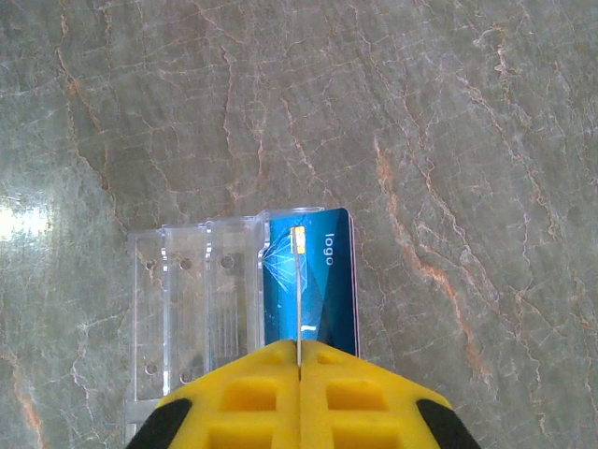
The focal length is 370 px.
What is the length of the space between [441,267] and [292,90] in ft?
0.52

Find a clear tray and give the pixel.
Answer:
(192, 299)

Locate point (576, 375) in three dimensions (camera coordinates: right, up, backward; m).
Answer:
(0.190, -0.107, -0.251)

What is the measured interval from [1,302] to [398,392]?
0.803ft

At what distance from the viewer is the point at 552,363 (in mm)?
250

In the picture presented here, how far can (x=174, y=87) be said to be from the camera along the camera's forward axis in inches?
9.42

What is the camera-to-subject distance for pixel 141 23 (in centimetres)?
24.1

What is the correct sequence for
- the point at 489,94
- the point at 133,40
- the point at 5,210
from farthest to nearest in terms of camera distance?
the point at 489,94 → the point at 133,40 → the point at 5,210

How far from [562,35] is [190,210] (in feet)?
1.01

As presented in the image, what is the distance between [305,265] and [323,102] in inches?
5.80

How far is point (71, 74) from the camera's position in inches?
9.14

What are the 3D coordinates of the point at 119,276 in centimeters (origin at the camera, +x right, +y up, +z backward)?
(-11.2, -3.4, -22.2)

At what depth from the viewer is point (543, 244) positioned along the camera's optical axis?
0.26 metres

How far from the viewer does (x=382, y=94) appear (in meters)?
0.26

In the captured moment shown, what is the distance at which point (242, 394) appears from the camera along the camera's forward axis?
7.2 centimetres

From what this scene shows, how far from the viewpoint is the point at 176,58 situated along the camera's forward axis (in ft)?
0.79

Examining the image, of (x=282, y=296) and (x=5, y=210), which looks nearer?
(x=282, y=296)
